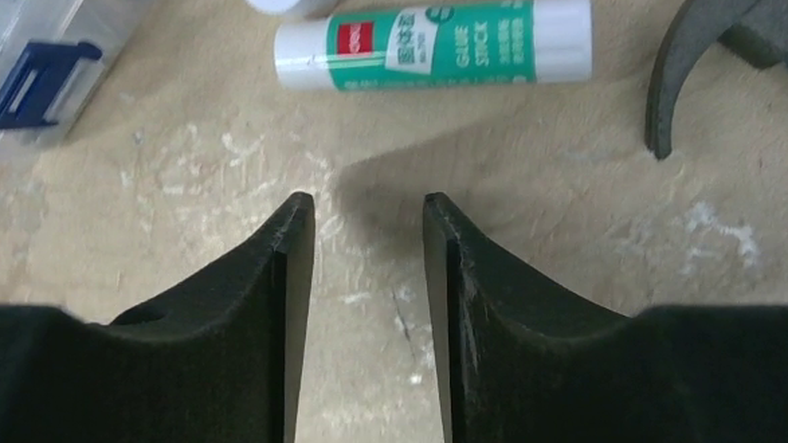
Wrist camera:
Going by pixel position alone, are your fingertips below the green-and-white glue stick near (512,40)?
Yes
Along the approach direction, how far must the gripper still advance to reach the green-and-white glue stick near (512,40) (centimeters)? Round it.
2 centimetres
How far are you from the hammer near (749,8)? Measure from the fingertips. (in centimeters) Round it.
10 centimetres
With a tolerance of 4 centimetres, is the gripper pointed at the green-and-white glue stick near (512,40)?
No
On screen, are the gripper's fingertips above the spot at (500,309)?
Yes
